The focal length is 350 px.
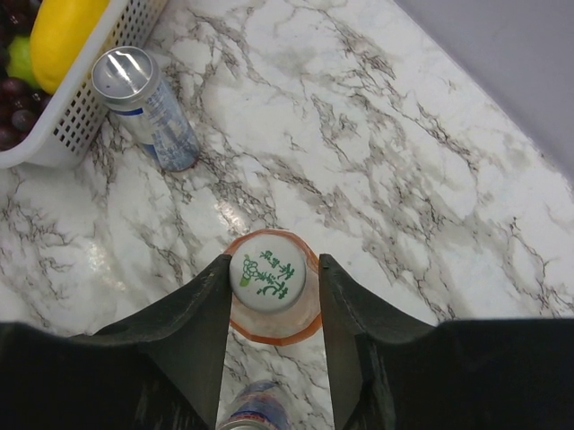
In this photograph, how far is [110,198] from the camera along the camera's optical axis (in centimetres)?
37.9

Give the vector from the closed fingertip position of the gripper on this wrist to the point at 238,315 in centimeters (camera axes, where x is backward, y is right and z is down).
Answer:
(-0.4, -1.6, 2.4)

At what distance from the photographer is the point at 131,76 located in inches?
10.08

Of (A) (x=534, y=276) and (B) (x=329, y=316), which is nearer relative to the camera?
(B) (x=329, y=316)

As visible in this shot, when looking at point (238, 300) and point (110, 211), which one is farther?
point (110, 211)

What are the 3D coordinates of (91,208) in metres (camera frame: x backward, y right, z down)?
(-0.376, -0.214, -0.009)

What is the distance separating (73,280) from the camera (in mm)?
355

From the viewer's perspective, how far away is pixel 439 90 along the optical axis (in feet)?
1.348

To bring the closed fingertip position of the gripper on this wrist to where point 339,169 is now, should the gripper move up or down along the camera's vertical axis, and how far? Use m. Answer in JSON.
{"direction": "up", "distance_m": 0.071}

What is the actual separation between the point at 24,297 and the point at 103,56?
25.5cm

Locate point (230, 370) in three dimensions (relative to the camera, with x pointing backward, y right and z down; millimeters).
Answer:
(-330, -55, 145)

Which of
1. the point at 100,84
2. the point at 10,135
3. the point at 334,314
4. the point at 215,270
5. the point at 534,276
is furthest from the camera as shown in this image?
the point at 534,276

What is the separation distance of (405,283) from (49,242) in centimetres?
37.1

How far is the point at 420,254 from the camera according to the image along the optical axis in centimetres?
35.8

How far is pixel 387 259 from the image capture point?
1.172ft

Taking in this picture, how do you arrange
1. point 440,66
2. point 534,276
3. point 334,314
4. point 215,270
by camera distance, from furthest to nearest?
point 440,66
point 534,276
point 215,270
point 334,314

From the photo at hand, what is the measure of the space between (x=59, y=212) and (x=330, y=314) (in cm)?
37.4

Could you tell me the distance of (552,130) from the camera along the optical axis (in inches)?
14.84

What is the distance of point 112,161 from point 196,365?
0.362m

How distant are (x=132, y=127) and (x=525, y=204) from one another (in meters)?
0.396

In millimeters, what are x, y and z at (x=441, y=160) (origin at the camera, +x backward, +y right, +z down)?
(-386, 168, -62)

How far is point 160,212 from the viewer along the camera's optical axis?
0.373m

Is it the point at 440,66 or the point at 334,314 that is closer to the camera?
the point at 334,314

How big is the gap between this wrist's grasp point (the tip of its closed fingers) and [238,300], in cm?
2.1

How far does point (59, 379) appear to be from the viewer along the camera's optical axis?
4.3 centimetres

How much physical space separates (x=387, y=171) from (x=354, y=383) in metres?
0.336

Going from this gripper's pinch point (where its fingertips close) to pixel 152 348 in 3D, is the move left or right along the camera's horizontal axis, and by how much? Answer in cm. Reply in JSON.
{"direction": "left", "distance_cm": 1.8}
